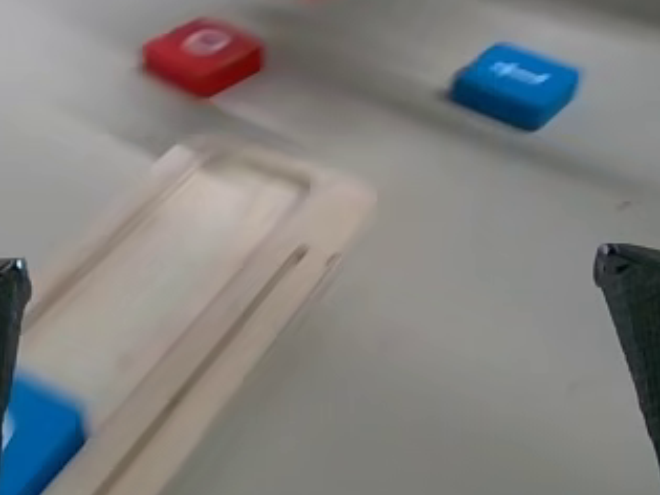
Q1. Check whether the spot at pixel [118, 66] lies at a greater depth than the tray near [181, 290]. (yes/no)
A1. yes

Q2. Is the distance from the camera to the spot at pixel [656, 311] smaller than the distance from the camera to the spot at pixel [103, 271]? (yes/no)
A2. yes

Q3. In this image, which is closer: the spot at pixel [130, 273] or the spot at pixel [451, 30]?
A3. The spot at pixel [130, 273] is nearer the lens.

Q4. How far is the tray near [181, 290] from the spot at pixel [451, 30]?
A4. About 16.4cm.

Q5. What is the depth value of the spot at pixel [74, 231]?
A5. The camera is 21.2cm from the spot at pixel [74, 231].

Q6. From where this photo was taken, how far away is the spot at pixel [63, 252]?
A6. 20.1cm, roughly.

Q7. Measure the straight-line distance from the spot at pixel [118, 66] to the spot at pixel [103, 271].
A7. About 10.6cm apart.

